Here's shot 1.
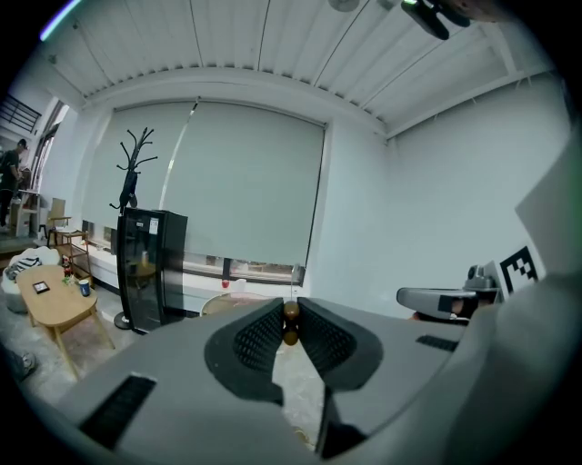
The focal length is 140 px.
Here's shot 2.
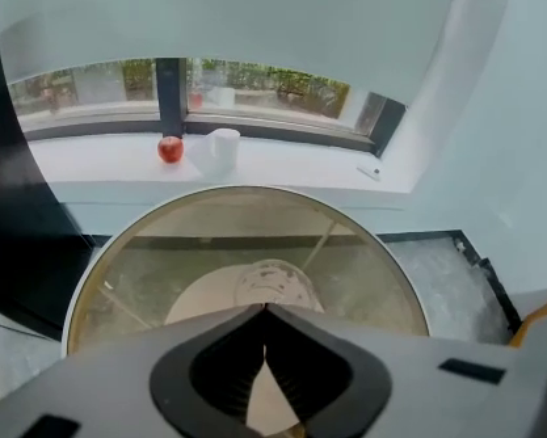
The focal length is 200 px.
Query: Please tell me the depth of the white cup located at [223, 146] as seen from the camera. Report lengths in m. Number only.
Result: 0.53
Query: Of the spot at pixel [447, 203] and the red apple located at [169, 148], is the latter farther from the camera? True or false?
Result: false
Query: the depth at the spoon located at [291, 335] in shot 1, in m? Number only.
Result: 0.10
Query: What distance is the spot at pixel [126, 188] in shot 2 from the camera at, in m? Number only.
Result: 0.49
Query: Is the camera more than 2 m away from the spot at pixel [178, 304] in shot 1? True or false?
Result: false
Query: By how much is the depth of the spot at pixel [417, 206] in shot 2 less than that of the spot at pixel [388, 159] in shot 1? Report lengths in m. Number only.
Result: 0.86
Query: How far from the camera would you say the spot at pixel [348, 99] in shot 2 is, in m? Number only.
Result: 0.81
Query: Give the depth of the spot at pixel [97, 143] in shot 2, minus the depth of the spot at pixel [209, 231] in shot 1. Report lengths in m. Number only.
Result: -0.75
